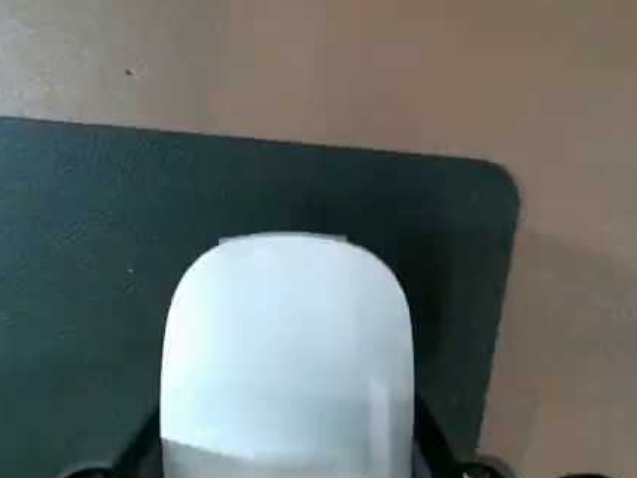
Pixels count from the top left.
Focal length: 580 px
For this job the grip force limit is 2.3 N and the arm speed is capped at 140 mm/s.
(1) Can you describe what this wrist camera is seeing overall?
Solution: A smooth, glossy white object with a rounded end, resembling a computer mouse, fills the lower middle of the view. Behind it lies a dark mat with a rounded corner on a brownish surface. Some dark parts, probably belonging to the gripper, show along the bottom edge.
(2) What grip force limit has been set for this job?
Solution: 2.3 N
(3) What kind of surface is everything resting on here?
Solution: A plain brownish surface, partly covered by a dark mat.
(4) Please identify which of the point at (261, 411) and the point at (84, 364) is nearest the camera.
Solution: the point at (261, 411)
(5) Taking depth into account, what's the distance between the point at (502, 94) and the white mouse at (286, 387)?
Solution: 0.088 m
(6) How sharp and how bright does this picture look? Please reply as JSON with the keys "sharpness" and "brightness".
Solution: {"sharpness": "somewhat soft", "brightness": "moderate"}
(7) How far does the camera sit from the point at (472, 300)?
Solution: 0.157 m
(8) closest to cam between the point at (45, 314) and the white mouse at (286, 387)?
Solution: the white mouse at (286, 387)
